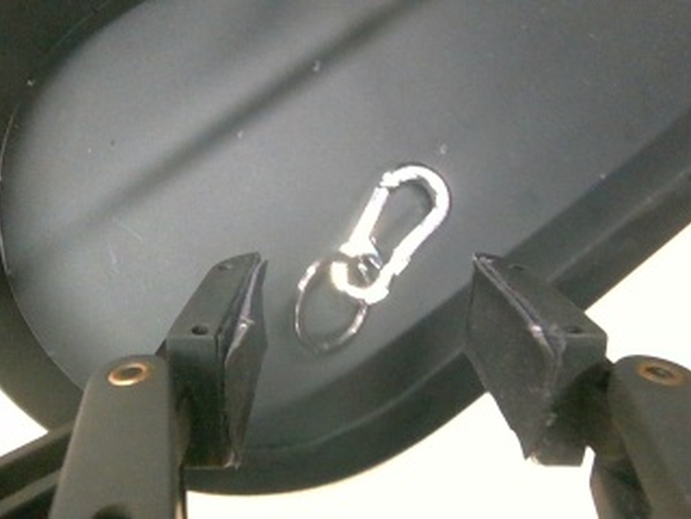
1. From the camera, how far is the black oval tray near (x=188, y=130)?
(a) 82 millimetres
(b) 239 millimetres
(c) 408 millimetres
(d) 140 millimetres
d
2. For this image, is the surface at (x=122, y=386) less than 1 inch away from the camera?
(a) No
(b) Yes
a
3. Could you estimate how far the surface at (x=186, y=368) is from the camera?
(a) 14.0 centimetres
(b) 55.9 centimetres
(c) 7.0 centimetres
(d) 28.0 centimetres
c
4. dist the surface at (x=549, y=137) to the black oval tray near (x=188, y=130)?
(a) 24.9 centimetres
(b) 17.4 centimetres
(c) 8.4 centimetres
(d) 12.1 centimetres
d
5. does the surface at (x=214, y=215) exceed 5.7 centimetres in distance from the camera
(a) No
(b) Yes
b
